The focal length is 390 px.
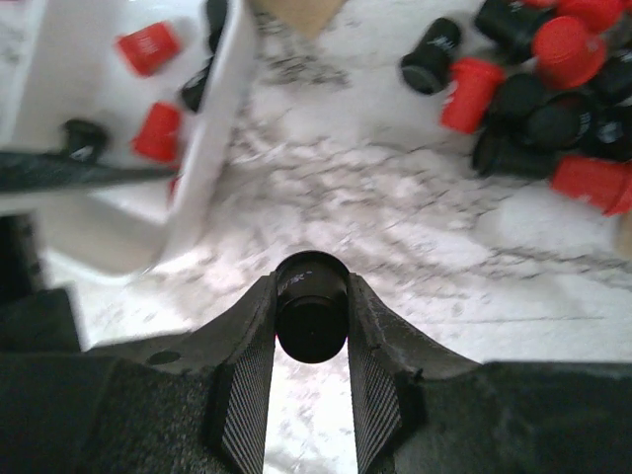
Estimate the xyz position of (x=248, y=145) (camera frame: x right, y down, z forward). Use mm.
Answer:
(-57, -77, 318)

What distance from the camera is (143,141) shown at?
302 millimetres

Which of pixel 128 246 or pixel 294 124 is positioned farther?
pixel 128 246

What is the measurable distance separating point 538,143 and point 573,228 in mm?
69

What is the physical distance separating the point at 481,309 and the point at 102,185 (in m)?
0.250

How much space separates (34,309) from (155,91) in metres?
0.218

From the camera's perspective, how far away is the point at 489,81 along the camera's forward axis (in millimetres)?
246

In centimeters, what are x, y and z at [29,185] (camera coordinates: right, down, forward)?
(-11.8, -2.2, 15.7)

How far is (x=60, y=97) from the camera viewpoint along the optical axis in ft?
1.045

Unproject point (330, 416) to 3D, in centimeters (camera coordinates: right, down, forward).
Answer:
(1.0, 14.1, 30.7)

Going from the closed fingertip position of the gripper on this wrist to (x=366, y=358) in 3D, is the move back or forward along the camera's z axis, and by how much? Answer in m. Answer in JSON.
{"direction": "back", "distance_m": 0.074}

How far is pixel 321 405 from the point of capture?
30.9 cm

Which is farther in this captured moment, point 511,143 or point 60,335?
point 511,143

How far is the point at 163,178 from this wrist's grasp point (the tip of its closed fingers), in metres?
0.096

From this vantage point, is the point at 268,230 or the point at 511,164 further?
the point at 268,230

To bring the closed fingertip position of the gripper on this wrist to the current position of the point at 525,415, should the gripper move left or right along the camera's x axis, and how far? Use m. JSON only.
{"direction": "right", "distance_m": 0.023}

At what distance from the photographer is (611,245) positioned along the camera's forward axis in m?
0.256

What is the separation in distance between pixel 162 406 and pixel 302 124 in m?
0.287

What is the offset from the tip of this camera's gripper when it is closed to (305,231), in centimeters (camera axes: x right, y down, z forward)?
(-0.4, -2.4, 15.9)

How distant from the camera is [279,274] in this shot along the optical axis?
14.8 centimetres

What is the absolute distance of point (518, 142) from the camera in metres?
0.242

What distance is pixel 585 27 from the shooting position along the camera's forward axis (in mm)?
220

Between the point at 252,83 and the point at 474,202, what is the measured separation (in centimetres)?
19.8

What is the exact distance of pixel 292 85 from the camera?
1.010 ft

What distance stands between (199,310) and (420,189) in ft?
0.682

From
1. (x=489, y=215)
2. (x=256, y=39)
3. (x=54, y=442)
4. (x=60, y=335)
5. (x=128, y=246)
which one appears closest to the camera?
(x=54, y=442)

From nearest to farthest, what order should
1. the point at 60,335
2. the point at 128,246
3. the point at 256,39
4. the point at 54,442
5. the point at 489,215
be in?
the point at 54,442, the point at 60,335, the point at 489,215, the point at 256,39, the point at 128,246
